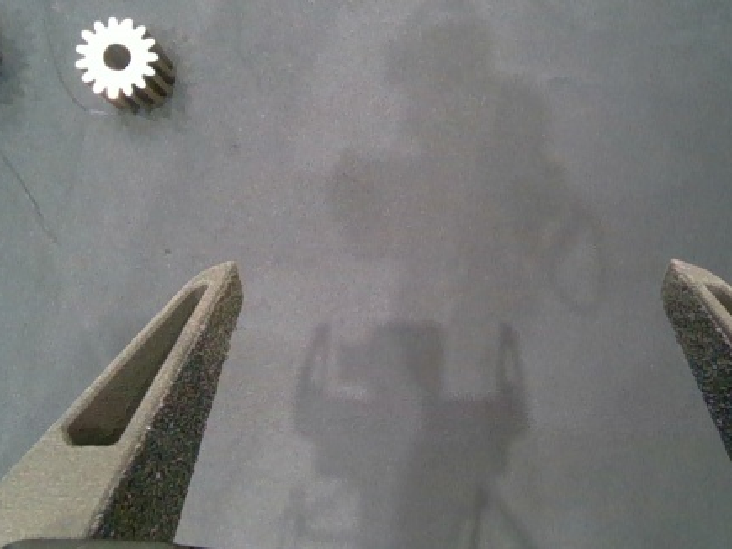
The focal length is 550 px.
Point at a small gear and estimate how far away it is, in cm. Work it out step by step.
Location: (127, 66)
Edge pixels: (93, 90), (156, 42)
Apparent span = sqrt((156 - 93)^2 + (90 - 42)^2) = 79 px
Actual span ≈ 4.1 cm
Distance from the camera = focal length * actual span / apparent span = 550 * 4.1 / 79 = 28.5 cm
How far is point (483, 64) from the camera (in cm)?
31.7
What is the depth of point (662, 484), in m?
0.32
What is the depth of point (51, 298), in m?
0.30
